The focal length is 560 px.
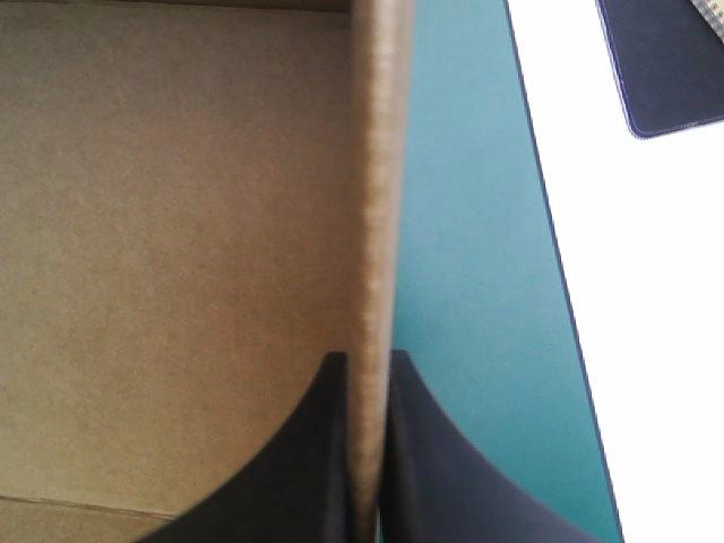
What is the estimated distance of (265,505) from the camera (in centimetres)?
6.6

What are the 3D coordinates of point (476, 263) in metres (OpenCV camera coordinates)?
(0.055, 0.008, 0.266)

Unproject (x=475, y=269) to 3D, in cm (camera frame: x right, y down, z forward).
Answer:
(5.5, 1.2, 26.6)

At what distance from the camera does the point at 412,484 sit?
0.072 meters

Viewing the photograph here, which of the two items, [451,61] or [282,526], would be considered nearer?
[282,526]

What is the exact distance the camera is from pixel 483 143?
0.882ft

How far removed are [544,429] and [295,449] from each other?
215mm

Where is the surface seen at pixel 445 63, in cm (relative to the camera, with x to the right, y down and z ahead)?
(4.0, -8.7, 27.0)

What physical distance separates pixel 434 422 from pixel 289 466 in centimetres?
2.5

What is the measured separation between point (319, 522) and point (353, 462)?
17 mm

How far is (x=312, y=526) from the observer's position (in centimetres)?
6.1

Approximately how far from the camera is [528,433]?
0.866 ft

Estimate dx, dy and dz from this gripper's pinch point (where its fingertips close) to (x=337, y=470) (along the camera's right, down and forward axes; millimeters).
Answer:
(-4, -2, -46)

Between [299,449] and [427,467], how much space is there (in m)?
0.018

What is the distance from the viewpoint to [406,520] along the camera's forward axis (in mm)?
65

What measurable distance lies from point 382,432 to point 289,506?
2.3 centimetres

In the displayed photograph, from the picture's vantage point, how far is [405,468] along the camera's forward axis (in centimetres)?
7.6

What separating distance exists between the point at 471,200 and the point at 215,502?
0.718 ft

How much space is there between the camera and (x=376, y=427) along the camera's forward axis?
87 millimetres

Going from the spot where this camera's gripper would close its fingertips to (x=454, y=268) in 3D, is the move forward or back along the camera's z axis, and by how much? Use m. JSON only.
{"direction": "forward", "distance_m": 0.143}

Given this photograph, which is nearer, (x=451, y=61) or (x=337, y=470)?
(x=337, y=470)

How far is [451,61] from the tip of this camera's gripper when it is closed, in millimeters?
195

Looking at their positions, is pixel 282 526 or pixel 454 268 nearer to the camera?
pixel 282 526

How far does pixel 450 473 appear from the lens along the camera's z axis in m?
0.075
